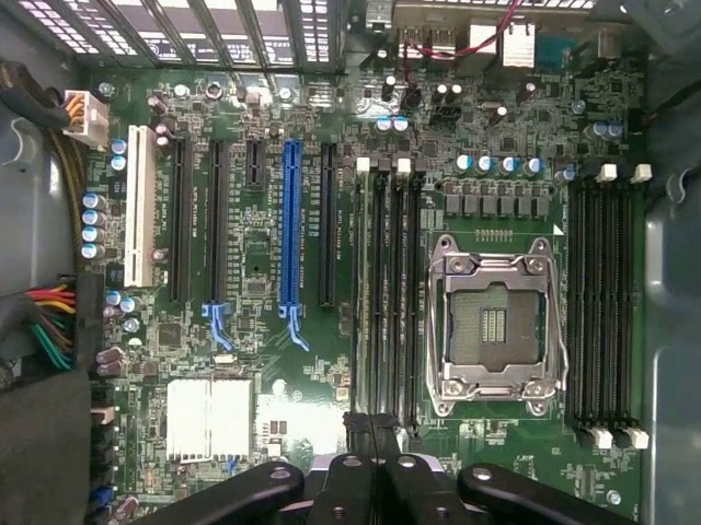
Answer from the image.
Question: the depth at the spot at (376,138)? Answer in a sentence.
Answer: From where the picture was taken, the spot at (376,138) is about 24.8 cm away.

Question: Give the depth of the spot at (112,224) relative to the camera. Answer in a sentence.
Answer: The spot at (112,224) lies at roughly 24.0 cm from the camera.

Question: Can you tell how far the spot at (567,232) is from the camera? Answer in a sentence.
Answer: Looking through the camera, the spot at (567,232) is about 25.2 cm away.

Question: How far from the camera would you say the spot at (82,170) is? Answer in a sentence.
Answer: The scene depth at the spot at (82,170) is 23.6 cm.

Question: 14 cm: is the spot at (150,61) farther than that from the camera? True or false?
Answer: true

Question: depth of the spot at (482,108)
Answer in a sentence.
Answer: In camera coordinates, the spot at (482,108) has a depth of 25.0 cm.

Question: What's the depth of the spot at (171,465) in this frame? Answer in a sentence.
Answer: Measured from the camera, the spot at (171,465) is 24.1 cm away.

